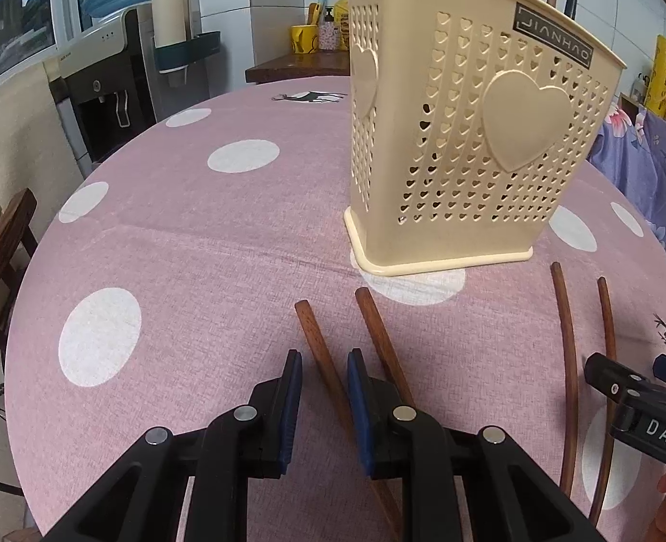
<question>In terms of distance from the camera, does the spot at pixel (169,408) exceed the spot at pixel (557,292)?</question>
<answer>no</answer>
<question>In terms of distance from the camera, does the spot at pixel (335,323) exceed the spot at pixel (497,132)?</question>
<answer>yes</answer>
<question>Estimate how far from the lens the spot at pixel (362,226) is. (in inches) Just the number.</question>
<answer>6.4</answer>
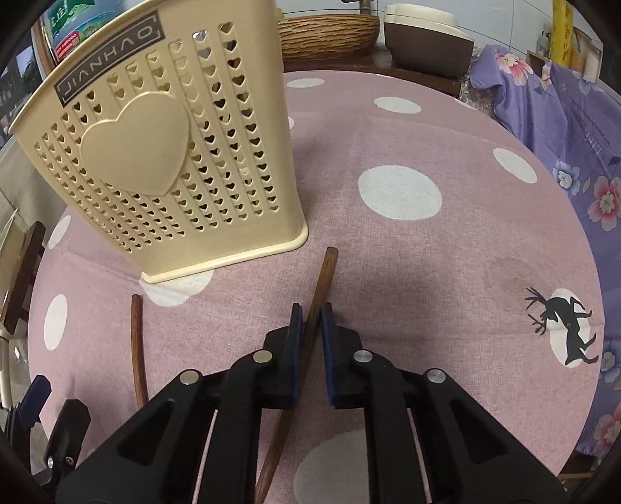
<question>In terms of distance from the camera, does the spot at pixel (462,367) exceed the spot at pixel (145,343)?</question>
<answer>no</answer>
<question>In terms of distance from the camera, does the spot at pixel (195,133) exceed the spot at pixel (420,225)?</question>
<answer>no</answer>
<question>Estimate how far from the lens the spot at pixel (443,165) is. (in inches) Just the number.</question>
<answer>7.7</answer>
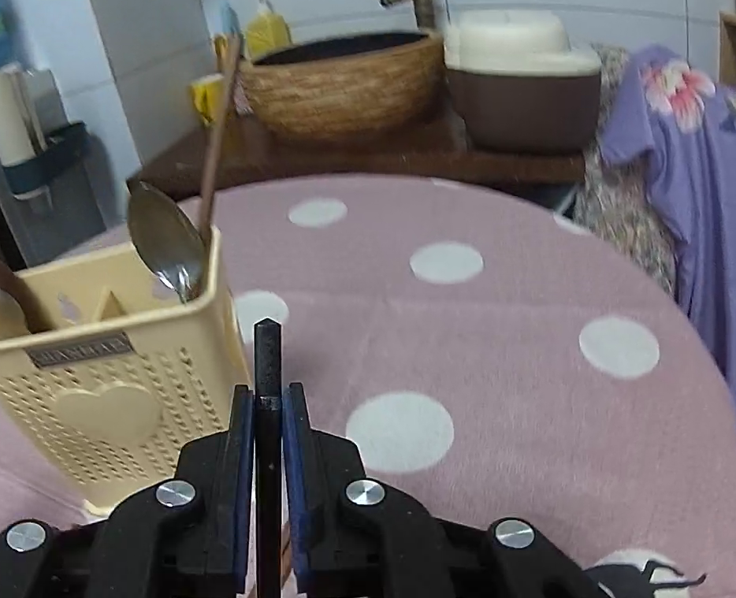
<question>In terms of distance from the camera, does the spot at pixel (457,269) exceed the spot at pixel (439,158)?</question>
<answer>no</answer>
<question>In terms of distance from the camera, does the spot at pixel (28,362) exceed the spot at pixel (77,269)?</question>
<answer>no</answer>
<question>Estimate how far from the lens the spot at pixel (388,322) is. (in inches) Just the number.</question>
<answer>15.8</answer>
